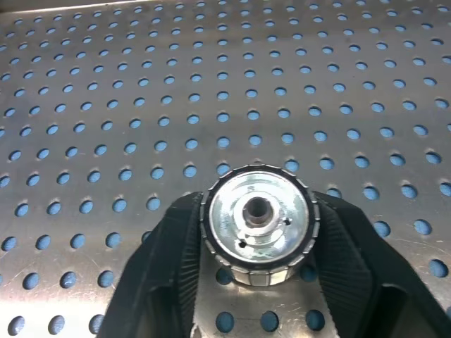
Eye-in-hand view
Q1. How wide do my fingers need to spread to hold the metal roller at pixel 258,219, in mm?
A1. Close to 39 millimeters.

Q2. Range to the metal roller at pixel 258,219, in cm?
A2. The camera is 8.8 centimeters from the metal roller at pixel 258,219.

